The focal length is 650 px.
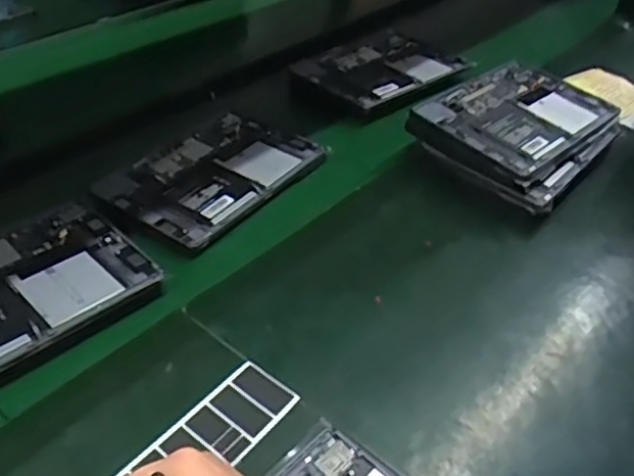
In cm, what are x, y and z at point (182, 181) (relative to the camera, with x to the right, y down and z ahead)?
(-15.5, -6.5, 73.9)

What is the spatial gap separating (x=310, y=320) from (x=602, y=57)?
0.886 meters

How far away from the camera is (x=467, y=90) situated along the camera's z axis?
0.828m

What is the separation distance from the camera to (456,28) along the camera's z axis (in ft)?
4.549

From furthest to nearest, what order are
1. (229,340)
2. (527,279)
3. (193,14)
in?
(193,14) → (527,279) → (229,340)

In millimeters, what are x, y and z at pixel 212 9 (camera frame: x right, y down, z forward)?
(-208, -454, 1282)

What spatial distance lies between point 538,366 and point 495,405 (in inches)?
2.76

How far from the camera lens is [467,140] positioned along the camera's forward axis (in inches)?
29.69

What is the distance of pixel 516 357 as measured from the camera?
1.952 ft

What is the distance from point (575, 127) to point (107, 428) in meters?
0.634

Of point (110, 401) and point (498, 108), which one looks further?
point (498, 108)

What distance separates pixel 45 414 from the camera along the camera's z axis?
49.6 cm

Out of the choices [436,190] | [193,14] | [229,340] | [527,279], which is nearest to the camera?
[229,340]

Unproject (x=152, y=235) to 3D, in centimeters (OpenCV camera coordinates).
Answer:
(-17.0, -0.3, 66.2)

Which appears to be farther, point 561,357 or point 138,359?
point 561,357

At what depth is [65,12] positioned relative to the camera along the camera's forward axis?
46.85 inches

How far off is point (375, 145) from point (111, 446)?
18.74 inches

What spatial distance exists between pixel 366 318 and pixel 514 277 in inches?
7.05

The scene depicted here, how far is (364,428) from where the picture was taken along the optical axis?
520mm

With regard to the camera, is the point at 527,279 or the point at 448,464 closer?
the point at 448,464

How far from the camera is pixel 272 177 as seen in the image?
76.7 centimetres

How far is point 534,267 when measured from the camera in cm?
70.5

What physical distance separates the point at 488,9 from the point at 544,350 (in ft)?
3.281
